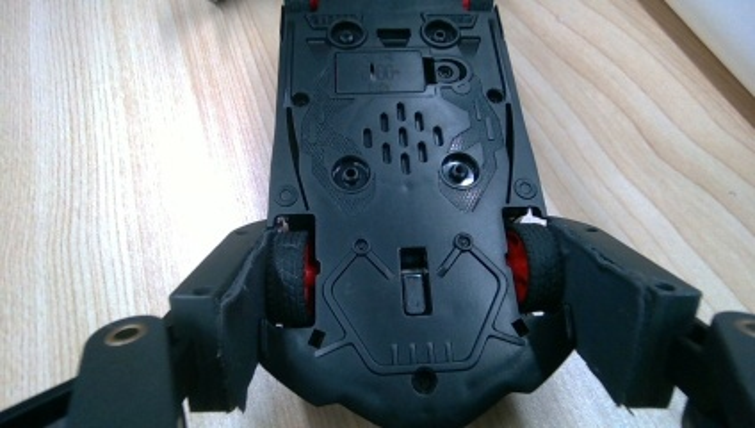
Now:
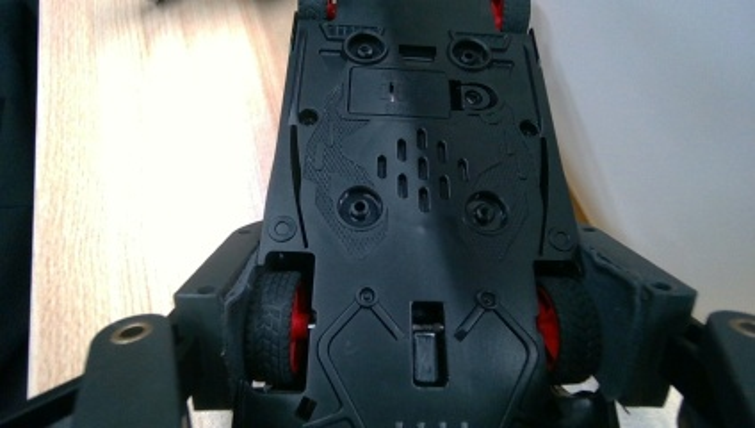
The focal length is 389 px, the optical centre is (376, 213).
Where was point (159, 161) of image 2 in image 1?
[89, 166]
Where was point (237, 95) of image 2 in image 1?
[167, 95]
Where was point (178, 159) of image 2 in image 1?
[108, 163]
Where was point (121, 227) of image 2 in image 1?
[51, 234]
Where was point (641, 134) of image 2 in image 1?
[584, 94]
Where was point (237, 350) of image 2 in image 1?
on the gripper
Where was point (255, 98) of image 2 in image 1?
[184, 96]
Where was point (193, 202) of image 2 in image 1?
[120, 204]
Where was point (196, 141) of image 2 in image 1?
[126, 144]
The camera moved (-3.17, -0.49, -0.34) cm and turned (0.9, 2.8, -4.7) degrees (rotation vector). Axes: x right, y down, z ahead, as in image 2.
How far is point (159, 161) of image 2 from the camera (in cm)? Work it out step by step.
In image 1: (89, 166)
Lens distortion: small
With the camera's turn undone = (89, 166) rotated by (-0.9, -2.8, 4.7) degrees = (64, 146)
Shift in x = 64 − 159 = -95 px
Pixels from centre = 64 − 376 = -312 px
Depth = (focal length × move right − pixels from centre × move ahead) / shift = (389 × (-3.17) − (-312) × (-0.34)) / (-95) = (-1233.13 − 106.08) / (-95) = -1339.21 / (-95) = 14.1 cm
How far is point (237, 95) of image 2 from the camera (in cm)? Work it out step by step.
In image 1: (167, 95)
Lens distortion: small
With the camera's turn undone = (167, 95) rotated by (-0.9, -2.8, 4.7) degrees = (153, 81)
Shift in x = 153 − 237 = -84 px
Pixels from centre = 153 − 376 = -223 px
Depth = (focal length × move right − pixels from centre × move ahead) / shift = (389 × (-3.17) − (-223) × (-0.34)) / (-84) = (-1233.13 − 75.82) / (-84) = -1308.95 / (-84) = 15.6 cm
